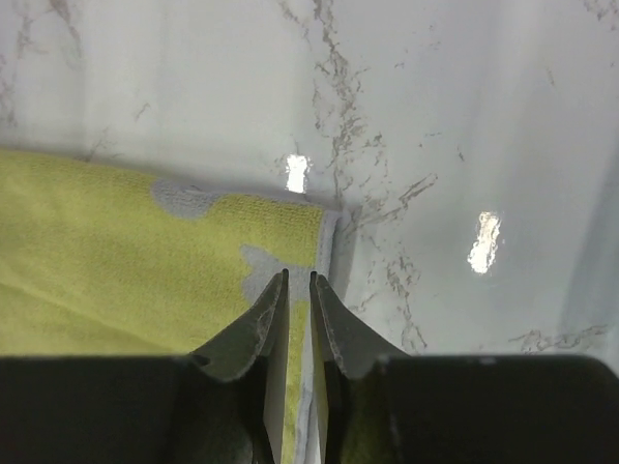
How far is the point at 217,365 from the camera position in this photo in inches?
2.82

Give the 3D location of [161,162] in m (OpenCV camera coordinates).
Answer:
(-0.080, -0.038, 0.216)

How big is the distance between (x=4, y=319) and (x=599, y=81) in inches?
14.21

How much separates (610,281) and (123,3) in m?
0.260

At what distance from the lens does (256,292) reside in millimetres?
201

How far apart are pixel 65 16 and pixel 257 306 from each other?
0.697 ft

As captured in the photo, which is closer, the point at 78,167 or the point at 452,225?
the point at 452,225

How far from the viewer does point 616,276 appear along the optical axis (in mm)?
161

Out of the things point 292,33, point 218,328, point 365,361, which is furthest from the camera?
point 218,328

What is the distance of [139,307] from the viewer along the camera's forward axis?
0.230m

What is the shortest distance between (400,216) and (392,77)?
60 millimetres

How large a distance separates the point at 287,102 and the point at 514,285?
5.11 inches

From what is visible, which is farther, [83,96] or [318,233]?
[83,96]

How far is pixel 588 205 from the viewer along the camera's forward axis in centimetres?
15.9

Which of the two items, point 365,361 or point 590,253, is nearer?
point 365,361

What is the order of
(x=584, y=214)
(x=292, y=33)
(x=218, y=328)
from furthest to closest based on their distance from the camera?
(x=218, y=328), (x=292, y=33), (x=584, y=214)

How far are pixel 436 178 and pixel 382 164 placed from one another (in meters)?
0.024

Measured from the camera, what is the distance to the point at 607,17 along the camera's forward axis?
0.478 ft

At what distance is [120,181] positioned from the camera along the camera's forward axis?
211mm

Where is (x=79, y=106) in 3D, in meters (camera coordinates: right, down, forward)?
(-0.132, -0.072, 0.226)

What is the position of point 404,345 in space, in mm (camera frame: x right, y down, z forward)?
(45, 54, 194)

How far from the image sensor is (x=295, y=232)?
180 millimetres

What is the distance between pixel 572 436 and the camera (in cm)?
3.0
